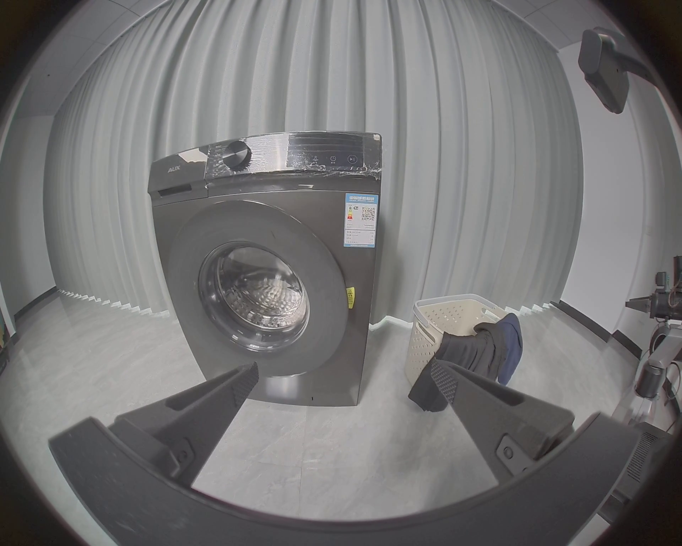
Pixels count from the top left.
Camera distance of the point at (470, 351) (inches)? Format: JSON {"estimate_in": 18.0}
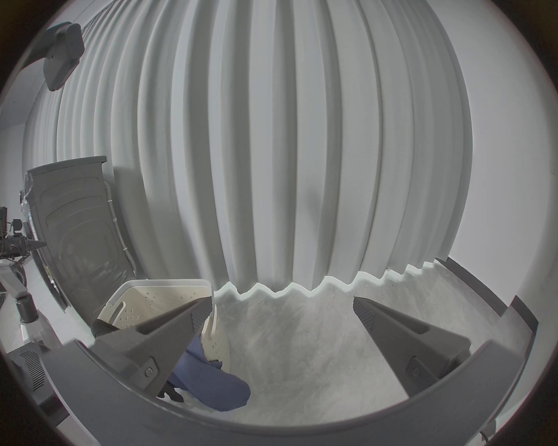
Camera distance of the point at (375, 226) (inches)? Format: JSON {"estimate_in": 30.7}
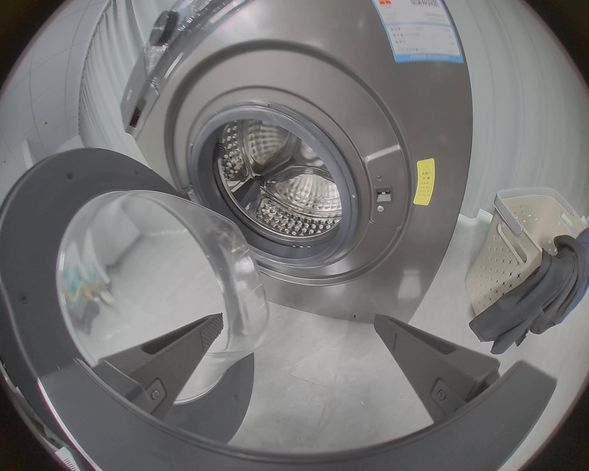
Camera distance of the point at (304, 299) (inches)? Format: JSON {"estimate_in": 18.9}
